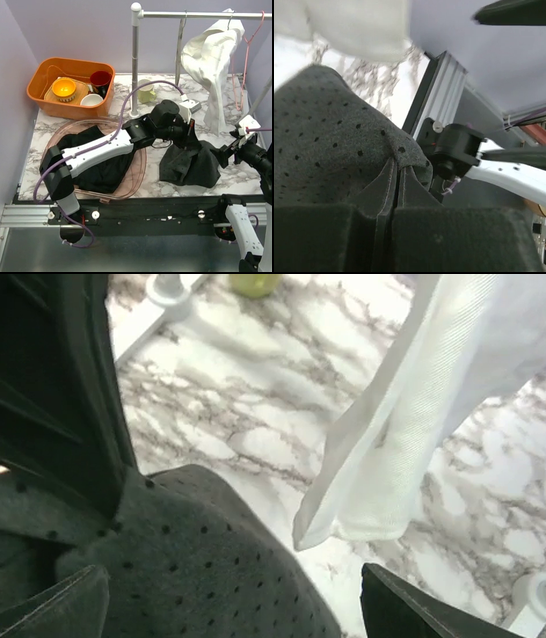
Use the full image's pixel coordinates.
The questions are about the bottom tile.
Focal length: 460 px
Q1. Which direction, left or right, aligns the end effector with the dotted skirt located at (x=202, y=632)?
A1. Left for the dotted skirt located at (x=202, y=632).

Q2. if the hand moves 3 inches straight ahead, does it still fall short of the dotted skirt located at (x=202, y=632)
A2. no

